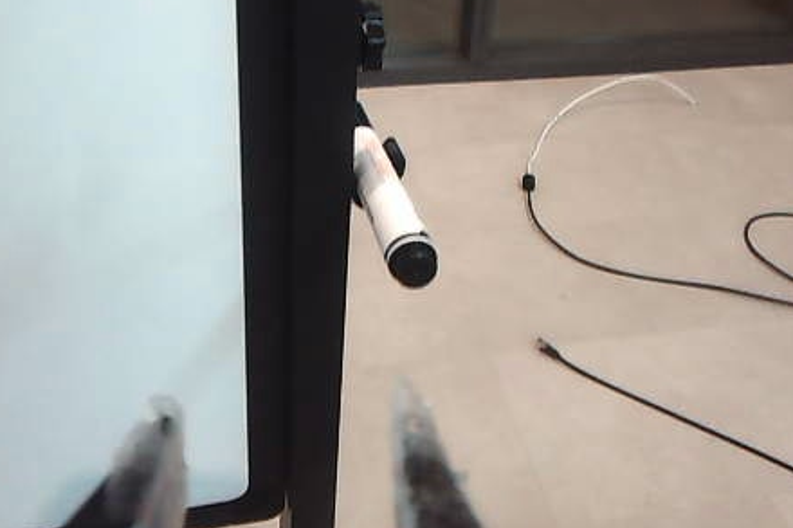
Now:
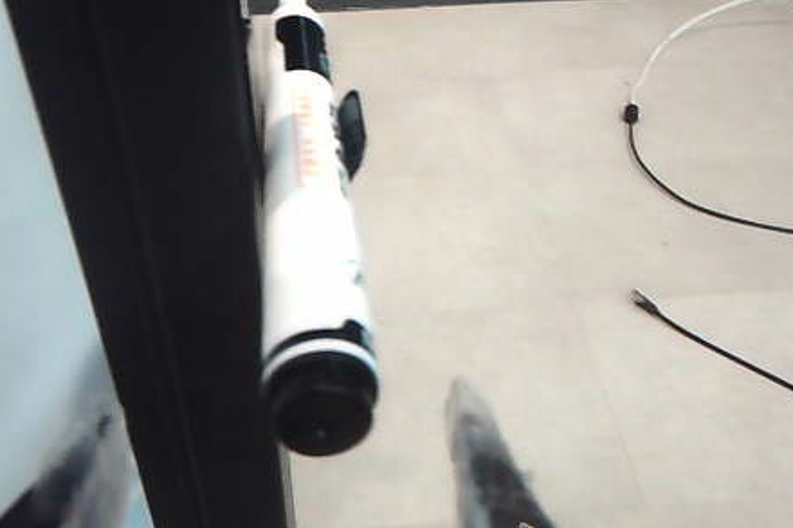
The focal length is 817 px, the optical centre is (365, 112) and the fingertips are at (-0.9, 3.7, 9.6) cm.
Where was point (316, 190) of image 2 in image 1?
[391, 183]
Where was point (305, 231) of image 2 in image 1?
[392, 199]
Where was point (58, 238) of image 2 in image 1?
[231, 233]
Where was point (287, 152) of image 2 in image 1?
[369, 166]
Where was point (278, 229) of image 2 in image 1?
[377, 199]
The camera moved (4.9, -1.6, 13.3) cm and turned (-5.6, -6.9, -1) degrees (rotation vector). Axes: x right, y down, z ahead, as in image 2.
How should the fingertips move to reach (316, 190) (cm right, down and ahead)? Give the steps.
Match in image 1: (391, 183)
Lens distortion: small
Corrected for the turn = (391, 183) rotated by (5.6, 6.9, 1) degrees = (490, 105)
Parallax in x = 490 - 316 = 174 px
Pixels from centre = 490 - 365 = 125 px
Depth = (focal length · move right - pixels from centre · move ahead) / parallax = (817 · 4.9 - 125 · 13.3) / 174 = (4003.3 - 1662.5) / 174 = 2340.8 / 174 = 13.5 cm
Right of the camera = (x - centre x) · depth / focal length = (316 - 365) · 13.5 / 817 = -0.8 cm
Down from the camera = (y - centre y) · depth / focal length = (190 - 112) · 13.5 / 817 = 1.3 cm
Offset = (right, down, depth) - fingertips = (-0.8, 1.3, 13.5) - (-0.9, 3.7, 9.6) = (0.1, -2.4, 3.9) cm
If I closed now, would that point be between the fingertips? no
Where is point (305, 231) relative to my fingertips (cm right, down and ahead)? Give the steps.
Match in image 1: (392, 199)
Lens distortion: small
Corrected for the turn = (392, 199) rotated by (5.6, 6.9, 1) degrees = (490, 121)
Parallax in x = 490 - 305 = 185 px
Pixels from centre = 490 - 365 = 125 px
Depth = (focal length · move right - pixels from centre · move ahead) / parallax = (817 · 4.9 - 125 · 13.3) / 185 = (4003.3 - 1662.5) / 185 = 2340.8 / 185 = 12.7 cm
Right of the camera = (x - centre x) · depth / focal length = (305 - 365) · 12.7 / 817 = -0.9 cm
Down from the camera = (y - centre y) · depth / focal length = (231 - 112) · 12.7 / 817 = 1.8 cm
Offset = (right, down, depth) - fingertips = (-0.9, 1.8, 12.7) - (-0.9, 3.7, 9.6) = (0.0, -1.9, 3.1) cm
If I closed now, would that point be between the fingertips? no
